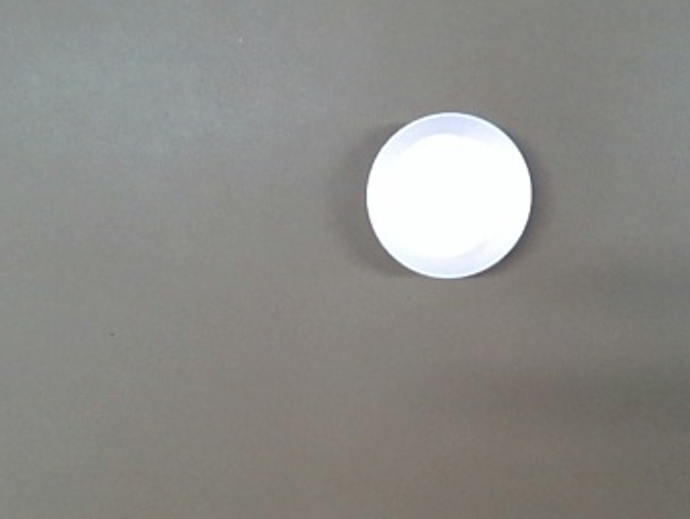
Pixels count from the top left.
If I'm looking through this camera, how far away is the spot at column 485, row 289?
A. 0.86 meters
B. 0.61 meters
B
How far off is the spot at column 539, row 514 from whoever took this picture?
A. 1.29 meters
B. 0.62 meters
B
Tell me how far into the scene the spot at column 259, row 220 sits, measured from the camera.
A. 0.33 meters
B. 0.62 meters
B
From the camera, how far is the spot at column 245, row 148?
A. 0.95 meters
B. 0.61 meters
B
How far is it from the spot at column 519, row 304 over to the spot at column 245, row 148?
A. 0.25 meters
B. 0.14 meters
A
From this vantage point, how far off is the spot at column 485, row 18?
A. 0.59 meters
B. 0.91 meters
A
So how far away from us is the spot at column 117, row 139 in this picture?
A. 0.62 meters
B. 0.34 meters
A
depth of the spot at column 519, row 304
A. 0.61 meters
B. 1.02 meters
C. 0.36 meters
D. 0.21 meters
A
